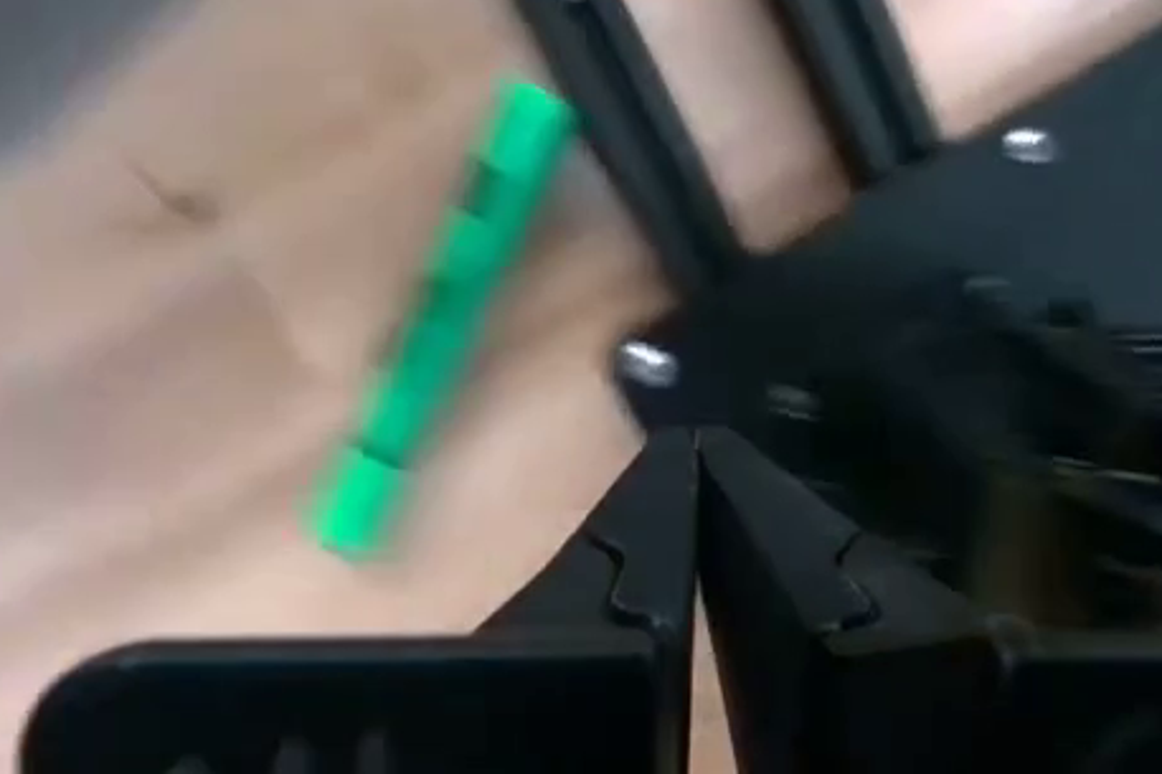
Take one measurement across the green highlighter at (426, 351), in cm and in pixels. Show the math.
Real span ≈ 12.3 cm
Endpoints: (335, 549), (546, 92)
Span in the image = √((546 − 335)² + (549 − 92)²) = 503 px
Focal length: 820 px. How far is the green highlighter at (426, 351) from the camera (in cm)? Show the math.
Depth = focal length × real span / span in the image = 820 × 12.3 / 503 = 20.1 cm
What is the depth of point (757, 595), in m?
0.073
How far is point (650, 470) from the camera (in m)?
0.089
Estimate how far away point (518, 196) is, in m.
0.195
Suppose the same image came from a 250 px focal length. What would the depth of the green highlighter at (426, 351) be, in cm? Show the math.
Depth = focal length × real span / span in the image = 250 × 12.3 / 503 = 6.1 cm
